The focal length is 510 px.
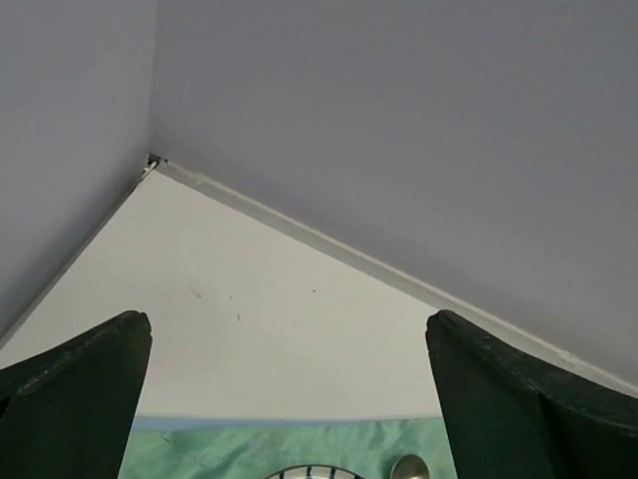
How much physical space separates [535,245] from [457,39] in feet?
0.834

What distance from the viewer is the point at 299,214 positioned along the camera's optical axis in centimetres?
66.0

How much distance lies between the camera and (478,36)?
0.449 meters

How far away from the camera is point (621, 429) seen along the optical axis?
0.202ft

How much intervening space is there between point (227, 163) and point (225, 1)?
0.198 m

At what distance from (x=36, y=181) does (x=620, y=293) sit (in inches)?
24.83

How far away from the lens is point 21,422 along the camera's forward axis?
0.081 m

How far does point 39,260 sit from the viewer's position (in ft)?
1.665

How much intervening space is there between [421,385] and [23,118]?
1.547ft

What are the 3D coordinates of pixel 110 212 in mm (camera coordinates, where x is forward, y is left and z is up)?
(599, 249, 32)

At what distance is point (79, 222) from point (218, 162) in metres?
0.180

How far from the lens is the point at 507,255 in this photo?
1.977 ft

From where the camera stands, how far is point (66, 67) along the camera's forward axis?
16.52 inches

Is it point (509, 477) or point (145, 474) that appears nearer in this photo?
point (509, 477)

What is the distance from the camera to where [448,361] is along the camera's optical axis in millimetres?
132

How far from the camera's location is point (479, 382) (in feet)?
0.355

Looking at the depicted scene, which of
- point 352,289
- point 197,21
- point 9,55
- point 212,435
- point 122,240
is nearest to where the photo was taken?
point 9,55

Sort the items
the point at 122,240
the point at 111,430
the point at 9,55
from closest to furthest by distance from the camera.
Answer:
the point at 111,430 → the point at 9,55 → the point at 122,240

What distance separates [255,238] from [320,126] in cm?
16.0

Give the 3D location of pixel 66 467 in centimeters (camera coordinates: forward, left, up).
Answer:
(9.5, 4.9, -4.5)

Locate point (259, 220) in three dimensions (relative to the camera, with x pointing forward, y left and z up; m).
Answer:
(0.645, 0.076, 0.023)

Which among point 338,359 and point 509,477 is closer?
point 509,477

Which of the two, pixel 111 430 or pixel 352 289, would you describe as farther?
pixel 352 289
